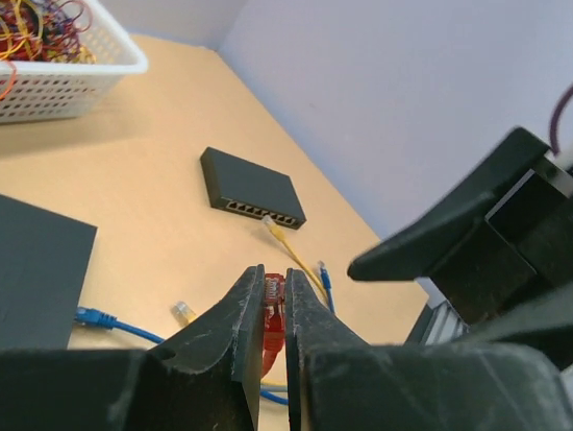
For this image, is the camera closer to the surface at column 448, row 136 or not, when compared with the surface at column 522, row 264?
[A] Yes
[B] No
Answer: B
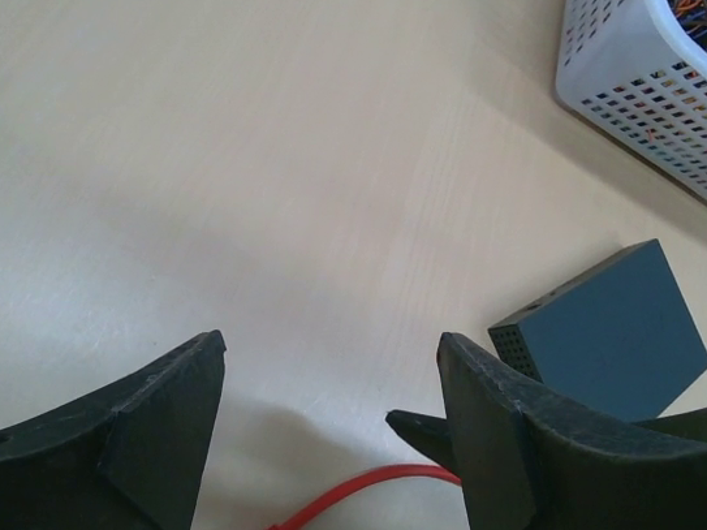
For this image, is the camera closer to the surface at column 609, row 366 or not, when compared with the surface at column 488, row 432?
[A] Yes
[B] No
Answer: B
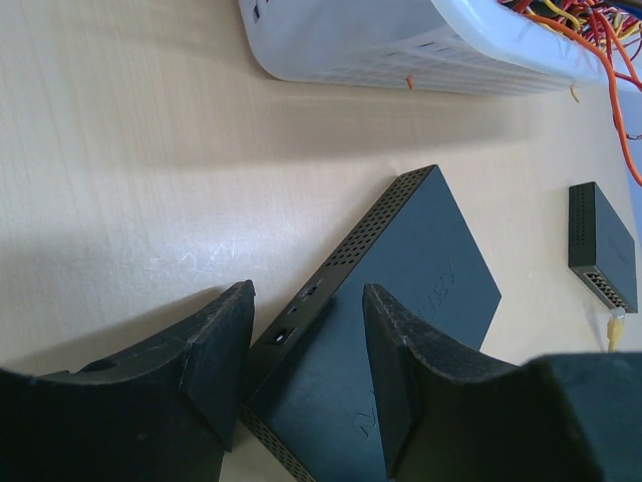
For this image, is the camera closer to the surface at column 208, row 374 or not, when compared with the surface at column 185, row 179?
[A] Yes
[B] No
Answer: A
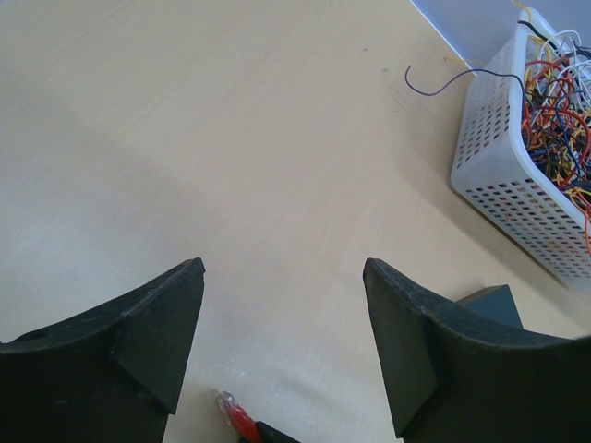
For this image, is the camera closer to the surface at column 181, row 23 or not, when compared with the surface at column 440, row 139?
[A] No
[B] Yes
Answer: B
